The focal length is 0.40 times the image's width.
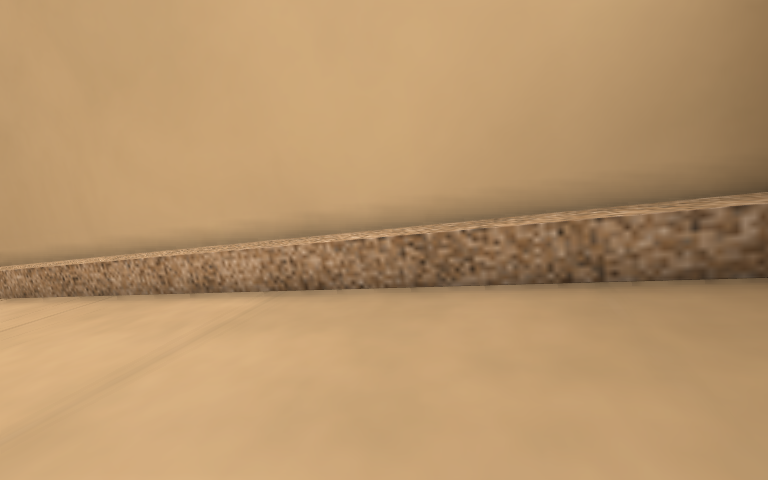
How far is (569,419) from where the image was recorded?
14.2 cm

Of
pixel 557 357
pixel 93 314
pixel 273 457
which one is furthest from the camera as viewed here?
pixel 93 314

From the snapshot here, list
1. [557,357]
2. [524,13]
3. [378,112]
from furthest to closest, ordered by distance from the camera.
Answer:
[378,112], [524,13], [557,357]

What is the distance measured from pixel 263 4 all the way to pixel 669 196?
0.536m

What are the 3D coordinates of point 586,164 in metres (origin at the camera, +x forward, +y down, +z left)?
(0.343, -0.080, -0.215)

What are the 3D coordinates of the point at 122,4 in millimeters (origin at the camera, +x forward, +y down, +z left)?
(517, -376, 418)

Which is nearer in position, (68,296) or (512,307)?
(512,307)

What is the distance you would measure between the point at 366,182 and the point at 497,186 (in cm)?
16.6

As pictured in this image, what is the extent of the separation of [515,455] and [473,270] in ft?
0.714

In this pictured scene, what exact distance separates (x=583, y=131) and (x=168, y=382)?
1.419 ft

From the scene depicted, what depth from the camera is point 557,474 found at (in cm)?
11.8

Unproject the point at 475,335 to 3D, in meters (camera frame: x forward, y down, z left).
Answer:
(0.231, 0.068, -0.065)

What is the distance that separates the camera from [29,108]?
0.647 m

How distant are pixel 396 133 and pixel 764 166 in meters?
0.357

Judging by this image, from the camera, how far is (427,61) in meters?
0.378

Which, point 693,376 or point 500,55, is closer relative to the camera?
point 693,376

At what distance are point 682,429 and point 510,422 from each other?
2.54 inches

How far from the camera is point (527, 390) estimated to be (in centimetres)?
16.5

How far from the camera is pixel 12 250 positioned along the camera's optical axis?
0.769 meters

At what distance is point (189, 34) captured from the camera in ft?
1.588

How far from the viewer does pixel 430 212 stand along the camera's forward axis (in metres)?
0.410

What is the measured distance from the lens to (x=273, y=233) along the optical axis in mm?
499
